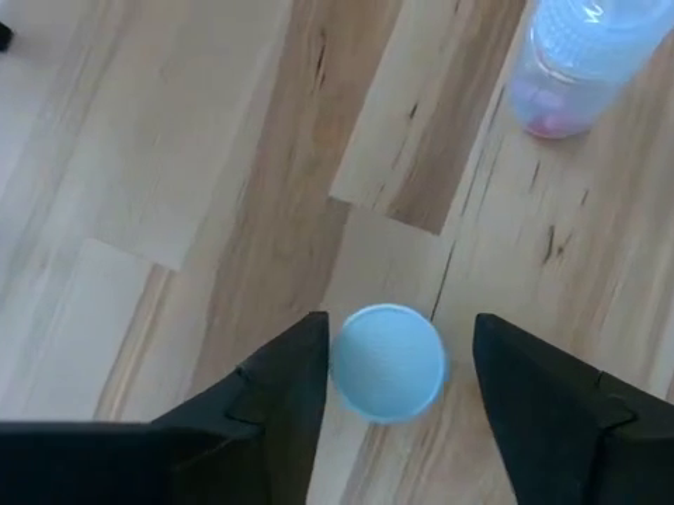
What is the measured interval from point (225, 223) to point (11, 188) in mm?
98

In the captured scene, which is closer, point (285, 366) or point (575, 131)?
point (285, 366)

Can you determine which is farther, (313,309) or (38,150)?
(38,150)

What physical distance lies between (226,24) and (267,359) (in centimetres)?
16.2

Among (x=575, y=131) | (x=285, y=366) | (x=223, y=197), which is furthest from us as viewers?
(x=223, y=197)

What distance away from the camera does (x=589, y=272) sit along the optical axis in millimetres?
153

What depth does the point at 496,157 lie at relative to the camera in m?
0.163

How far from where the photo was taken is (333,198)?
17.4 centimetres

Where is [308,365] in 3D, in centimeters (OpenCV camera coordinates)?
(-0.5, 2.0, 7.9)

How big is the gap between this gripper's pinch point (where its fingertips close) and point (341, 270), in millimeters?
66

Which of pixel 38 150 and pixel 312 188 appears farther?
pixel 38 150

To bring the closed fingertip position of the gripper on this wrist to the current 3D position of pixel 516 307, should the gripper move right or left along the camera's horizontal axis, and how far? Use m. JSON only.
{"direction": "right", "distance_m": 0.046}

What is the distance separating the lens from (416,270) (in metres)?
0.165

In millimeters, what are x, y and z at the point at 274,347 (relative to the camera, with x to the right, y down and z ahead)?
(-11, 17, 84)

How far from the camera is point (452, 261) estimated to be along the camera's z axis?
0.534 feet

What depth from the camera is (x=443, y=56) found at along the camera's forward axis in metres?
0.171

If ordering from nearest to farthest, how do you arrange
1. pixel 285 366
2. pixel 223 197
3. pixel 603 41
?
pixel 285 366 → pixel 603 41 → pixel 223 197

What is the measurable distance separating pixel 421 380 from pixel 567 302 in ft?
0.264

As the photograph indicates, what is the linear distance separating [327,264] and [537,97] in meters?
0.092

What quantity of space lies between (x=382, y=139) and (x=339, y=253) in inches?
1.82

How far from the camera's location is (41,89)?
0.204 m

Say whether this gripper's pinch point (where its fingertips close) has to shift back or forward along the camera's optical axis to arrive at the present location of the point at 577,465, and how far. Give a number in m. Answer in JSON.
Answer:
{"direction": "back", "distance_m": 0.045}

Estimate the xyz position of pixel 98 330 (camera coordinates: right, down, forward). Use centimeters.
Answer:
(-9.5, 3.1, 18.7)

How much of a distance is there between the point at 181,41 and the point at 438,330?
15.7 cm

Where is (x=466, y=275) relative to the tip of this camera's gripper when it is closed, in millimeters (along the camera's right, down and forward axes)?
(29, -12, 53)

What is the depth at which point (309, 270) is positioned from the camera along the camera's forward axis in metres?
0.173

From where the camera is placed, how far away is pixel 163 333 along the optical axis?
182 mm
